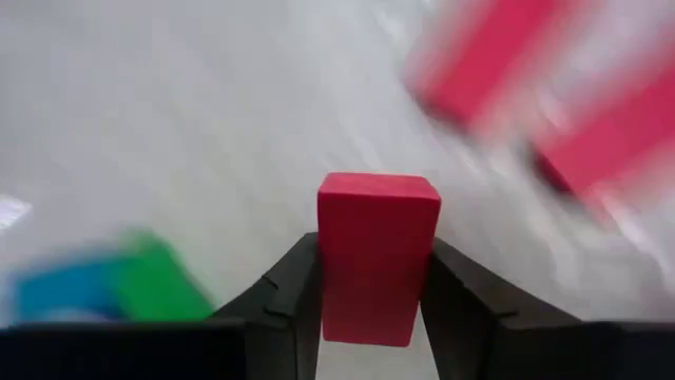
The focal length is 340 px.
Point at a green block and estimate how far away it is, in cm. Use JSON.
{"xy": [158, 293], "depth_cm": 17.1}
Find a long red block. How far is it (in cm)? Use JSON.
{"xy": [378, 209], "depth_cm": 8.6}
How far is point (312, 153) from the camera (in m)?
0.15
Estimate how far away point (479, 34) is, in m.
0.13
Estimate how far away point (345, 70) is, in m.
0.15
